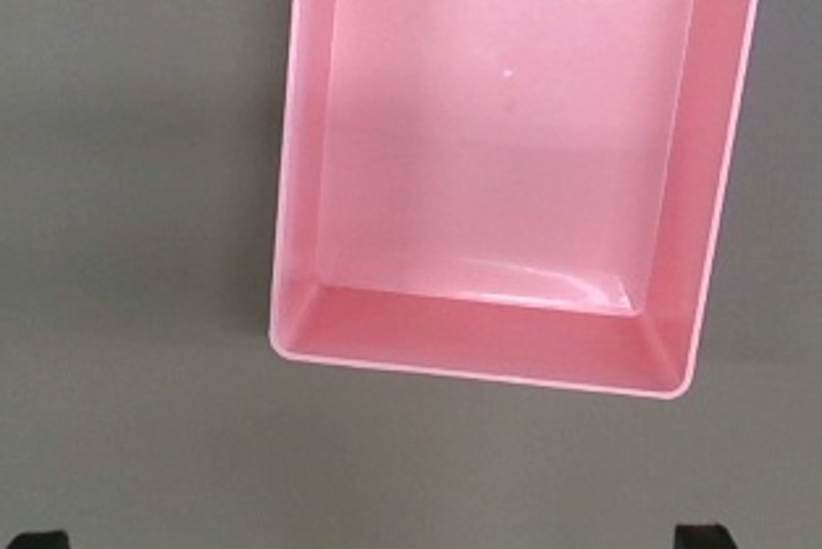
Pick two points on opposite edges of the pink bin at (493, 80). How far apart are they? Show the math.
Actual size ≈ 24.5 cm
Edge pixels: (291, 59), (737, 107)
Size in pixels = √((737 − 291)² + (107 − 59)²) = 449 px
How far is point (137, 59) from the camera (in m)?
0.640
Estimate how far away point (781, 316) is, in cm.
66.9
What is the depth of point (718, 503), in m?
0.703
